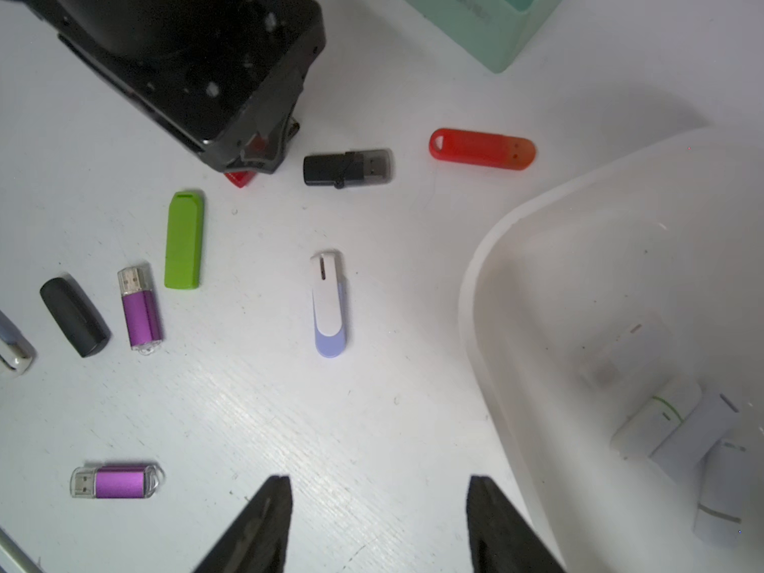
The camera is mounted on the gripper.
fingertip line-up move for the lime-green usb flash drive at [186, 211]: Left 117 mm, up 40 mm.
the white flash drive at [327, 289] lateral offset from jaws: Left 28 mm.
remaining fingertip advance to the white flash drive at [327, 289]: 127 mm.
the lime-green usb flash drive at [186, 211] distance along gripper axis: 150 mm.
